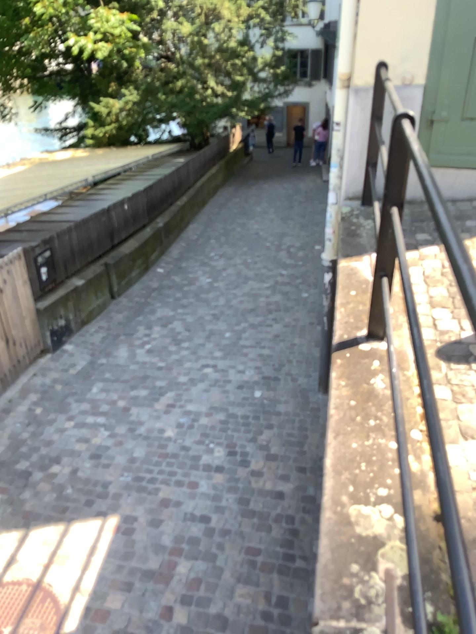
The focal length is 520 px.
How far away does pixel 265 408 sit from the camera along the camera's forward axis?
188 inches

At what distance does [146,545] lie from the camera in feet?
11.0

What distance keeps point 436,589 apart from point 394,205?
4.24ft

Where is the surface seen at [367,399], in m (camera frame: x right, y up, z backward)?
(0.48, -0.32, -1.97)

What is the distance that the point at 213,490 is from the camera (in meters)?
3.81

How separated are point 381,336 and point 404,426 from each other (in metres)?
0.58

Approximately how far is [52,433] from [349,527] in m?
3.63

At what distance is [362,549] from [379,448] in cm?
41

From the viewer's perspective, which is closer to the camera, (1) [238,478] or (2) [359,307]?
(2) [359,307]

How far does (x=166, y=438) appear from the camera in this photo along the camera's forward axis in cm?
441

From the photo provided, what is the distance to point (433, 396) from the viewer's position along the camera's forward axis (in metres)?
1.88

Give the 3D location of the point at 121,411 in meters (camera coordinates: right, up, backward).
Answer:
(-1.09, -0.89, -4.82)

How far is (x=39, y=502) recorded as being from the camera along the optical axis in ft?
12.3

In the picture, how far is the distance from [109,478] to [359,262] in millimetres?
2488

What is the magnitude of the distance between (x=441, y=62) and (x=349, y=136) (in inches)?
29.0

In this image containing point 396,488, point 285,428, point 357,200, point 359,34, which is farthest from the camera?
point 285,428

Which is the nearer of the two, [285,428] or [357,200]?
[357,200]

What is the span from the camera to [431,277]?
2812mm

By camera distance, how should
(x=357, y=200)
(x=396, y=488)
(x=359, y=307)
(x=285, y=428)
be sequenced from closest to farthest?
(x=396, y=488) → (x=359, y=307) → (x=357, y=200) → (x=285, y=428)

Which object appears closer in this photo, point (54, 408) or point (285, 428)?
point (285, 428)

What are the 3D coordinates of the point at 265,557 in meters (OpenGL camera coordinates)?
(0.16, -1.52, -3.25)

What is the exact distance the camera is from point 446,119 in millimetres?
3453

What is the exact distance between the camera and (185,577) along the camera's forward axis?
123 inches
